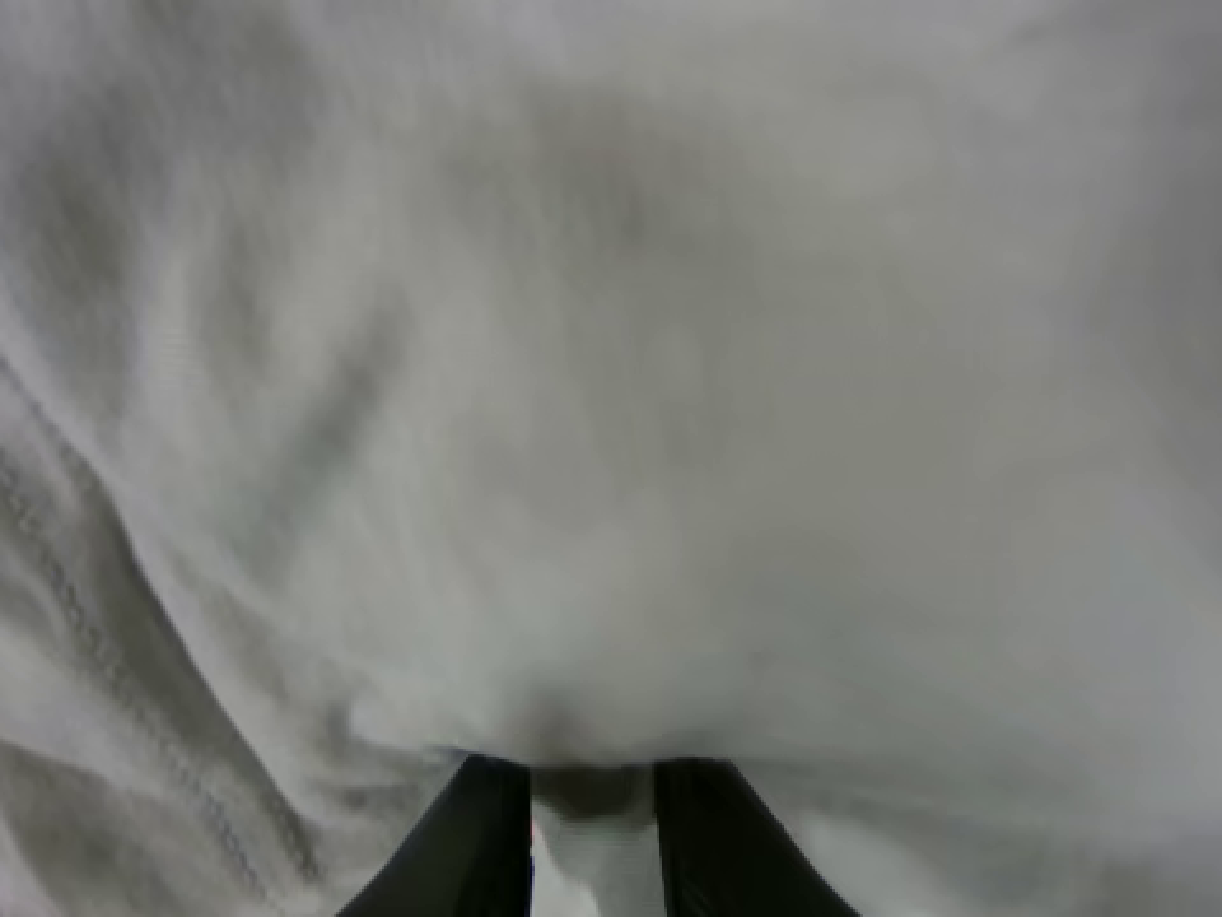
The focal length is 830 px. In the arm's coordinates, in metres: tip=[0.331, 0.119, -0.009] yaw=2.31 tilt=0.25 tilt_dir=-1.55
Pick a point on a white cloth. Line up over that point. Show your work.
White cloth: pixel (533, 380)
Spot straight below the gripper: (613, 755)
Gap right in the picture ≈ -0.008 m
Gap up in the picture ≈ 0.044 m
Picture right, in the arm's axes = (cos(yaw), sin(yaw)) = (cos(2.31), sin(2.31)) = (-0.674, 0.739)
Picture up, in the arm's axes = (-sin(yaw), cos(yaw)) = (-0.739, -0.674)
Move = gap right × picture right + gap up × picture up = -0.008 × (-0.674, 0.739) + 0.044 × (-0.739, -0.674) = (-0.027, -0.036) m
Goal = tip + move = (0.331, 0.119) + (-0.027, -0.036) = (0.304, 0.083) m
Distance to move = √((-0.027)² + (-0.036)²) = 0.045 m
Lined up before the move (within 0.02 m)? 0.045 ≥ 0.02, so no
